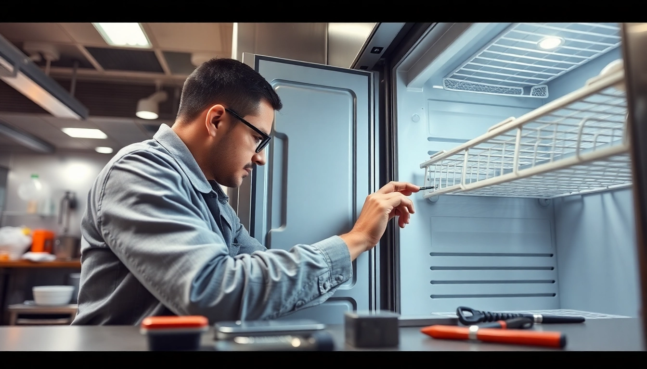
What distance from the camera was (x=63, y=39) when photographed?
10.5ft

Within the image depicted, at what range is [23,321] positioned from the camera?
3596 mm

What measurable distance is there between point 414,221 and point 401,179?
0.40 ft

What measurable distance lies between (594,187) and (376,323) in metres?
0.82

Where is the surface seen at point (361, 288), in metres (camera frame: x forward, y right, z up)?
(1.21, 0.11, -0.29)

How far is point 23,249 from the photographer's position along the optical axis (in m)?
4.40

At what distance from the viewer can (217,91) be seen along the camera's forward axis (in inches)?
45.7

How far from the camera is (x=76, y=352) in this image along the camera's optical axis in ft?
1.40

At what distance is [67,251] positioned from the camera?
4578 mm

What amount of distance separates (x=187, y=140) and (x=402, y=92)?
62 cm

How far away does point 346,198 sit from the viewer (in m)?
1.24

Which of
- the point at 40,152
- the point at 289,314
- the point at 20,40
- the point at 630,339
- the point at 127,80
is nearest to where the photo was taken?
the point at 630,339

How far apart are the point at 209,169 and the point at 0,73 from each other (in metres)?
1.88

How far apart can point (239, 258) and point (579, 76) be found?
1.01 meters

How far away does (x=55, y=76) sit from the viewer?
3922mm

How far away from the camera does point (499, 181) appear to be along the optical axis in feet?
2.79

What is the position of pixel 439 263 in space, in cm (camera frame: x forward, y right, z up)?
(122, 33, -22)

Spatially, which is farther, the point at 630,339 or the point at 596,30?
the point at 596,30

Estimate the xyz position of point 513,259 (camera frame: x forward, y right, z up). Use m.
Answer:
(1.25, 0.55, -0.22)

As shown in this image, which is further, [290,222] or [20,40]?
[20,40]

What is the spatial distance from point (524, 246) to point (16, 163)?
5384 mm

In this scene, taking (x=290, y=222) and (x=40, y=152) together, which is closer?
(x=290, y=222)

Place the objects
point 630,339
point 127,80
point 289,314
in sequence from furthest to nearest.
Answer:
1. point 127,80
2. point 289,314
3. point 630,339
